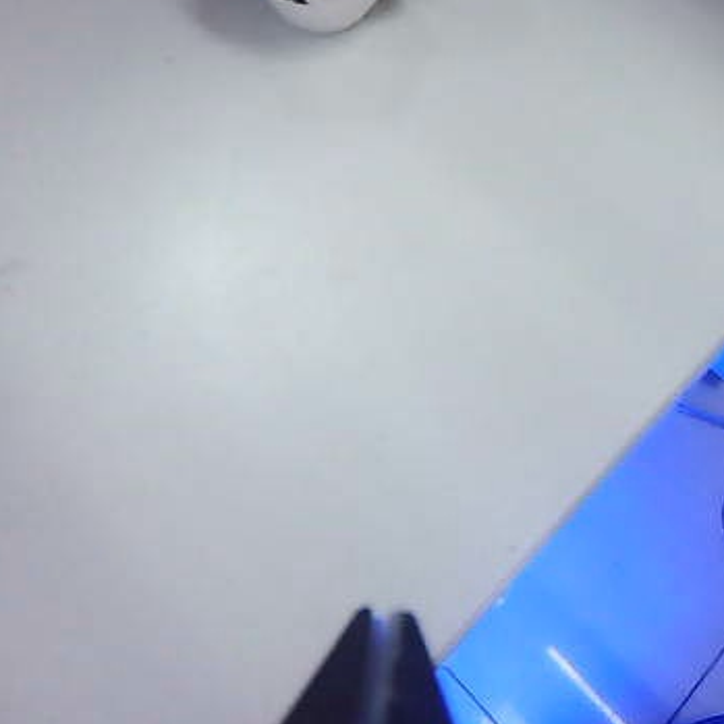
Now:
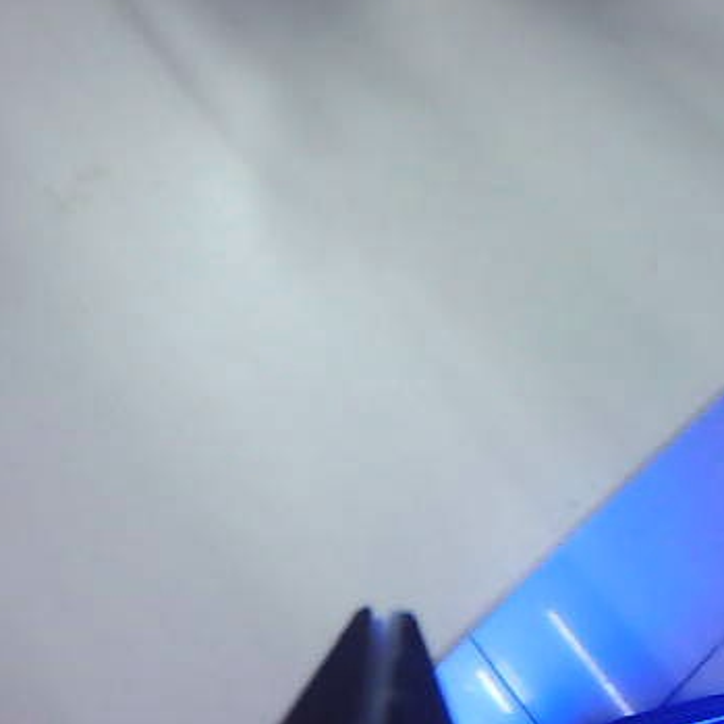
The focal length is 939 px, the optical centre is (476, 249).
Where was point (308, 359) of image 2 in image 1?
[240, 433]
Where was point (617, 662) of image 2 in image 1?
[614, 692]
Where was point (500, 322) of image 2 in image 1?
[431, 377]
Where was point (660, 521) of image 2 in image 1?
[641, 547]
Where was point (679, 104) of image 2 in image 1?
[593, 146]
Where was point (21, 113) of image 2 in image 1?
out of view
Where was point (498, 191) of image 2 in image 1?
[422, 247]
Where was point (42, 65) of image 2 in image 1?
out of view
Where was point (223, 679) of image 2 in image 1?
out of view
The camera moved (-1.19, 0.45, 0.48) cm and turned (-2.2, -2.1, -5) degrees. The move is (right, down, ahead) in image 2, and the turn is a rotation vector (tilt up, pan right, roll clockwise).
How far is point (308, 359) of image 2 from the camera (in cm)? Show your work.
In image 1: (240, 433)
Lens distortion: small
With the camera's turn undone = (240, 433) rotated by (2.2, 2.1, 5) degrees = (264, 375)
Parallax in x = 264 - 308 = -44 px
Pixels from centre = 264 - 476 = -212 px
Depth = (focal length * move right - pixels from centre * move ahead) / parallax = (939 * (-1.19) - (-212) * 0.48) / (-44) = (-1117.41 - (-101.76)) / (-44) = -1015.65 / (-44) = 23.1 cm
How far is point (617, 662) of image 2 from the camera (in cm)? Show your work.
In image 1: (614, 692)
Lens distortion: small
With the camera's turn undone = (614, 692) rotated by (2.2, 2.1, 5) degrees = (609, 663)
Parallax in x = 609 - 617 = -8 px, too small to triangulate
Depth ~ 96.3 cm
